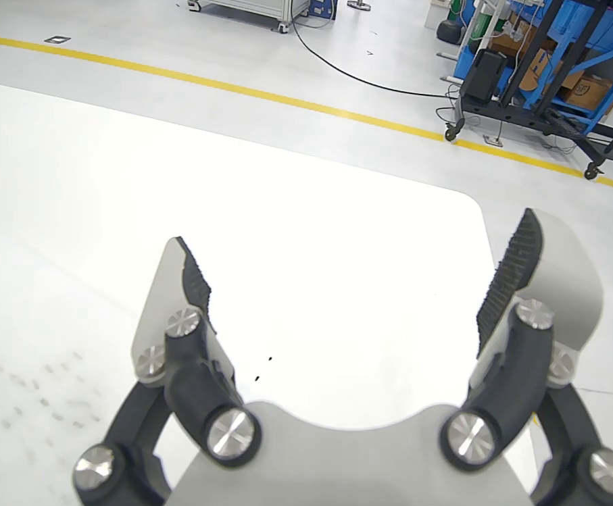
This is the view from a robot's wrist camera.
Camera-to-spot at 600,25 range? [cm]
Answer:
174.5
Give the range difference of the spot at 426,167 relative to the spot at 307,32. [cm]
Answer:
-115.4
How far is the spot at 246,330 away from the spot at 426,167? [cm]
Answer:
164.2
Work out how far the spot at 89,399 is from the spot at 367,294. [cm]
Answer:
23.1
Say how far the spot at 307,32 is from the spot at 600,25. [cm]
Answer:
232.2
